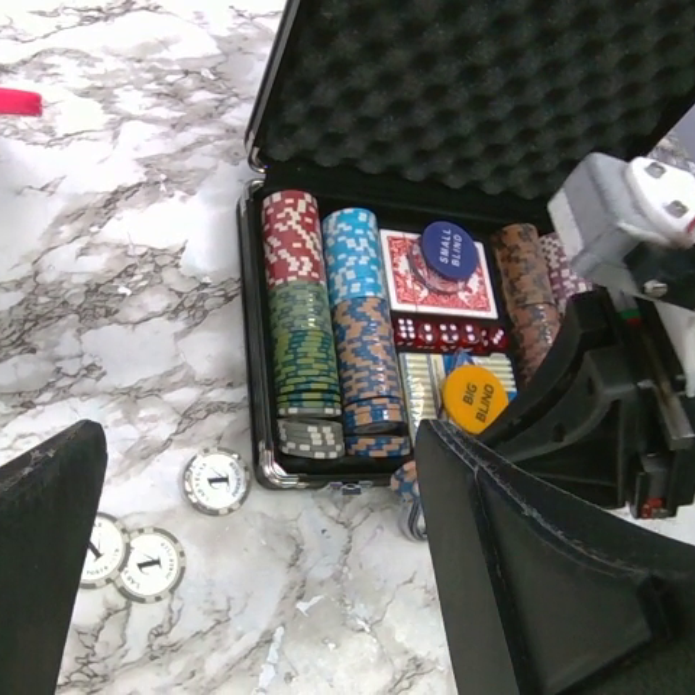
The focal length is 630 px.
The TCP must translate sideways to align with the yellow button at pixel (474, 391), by 12.8 centimeters right.
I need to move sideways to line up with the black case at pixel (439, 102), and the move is 10.6 centimeters right.
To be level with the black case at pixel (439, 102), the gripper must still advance 31.2 centimeters.
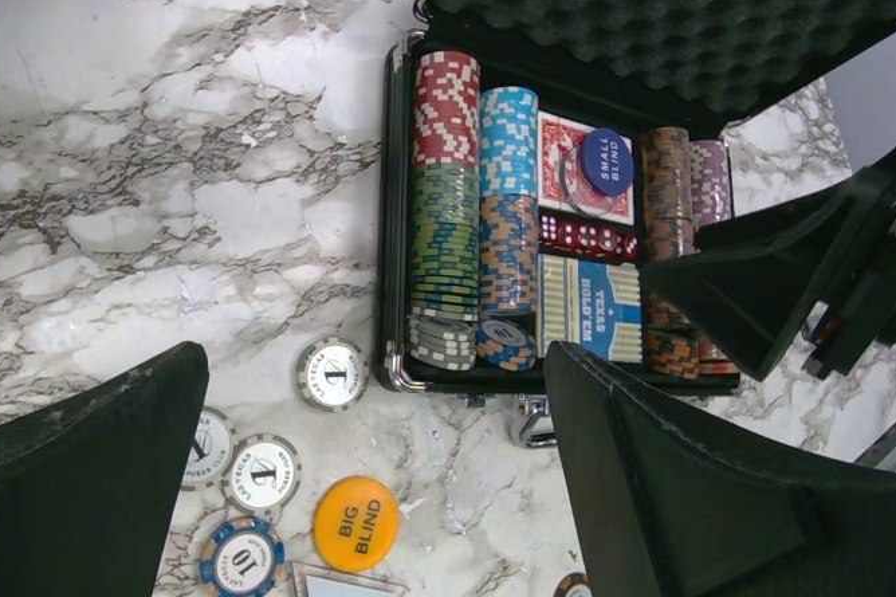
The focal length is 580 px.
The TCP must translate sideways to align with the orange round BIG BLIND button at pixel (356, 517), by 2.0 centimeters left.
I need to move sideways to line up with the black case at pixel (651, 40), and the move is 16.9 centimeters right.
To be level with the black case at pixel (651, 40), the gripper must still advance 27.9 centimeters.
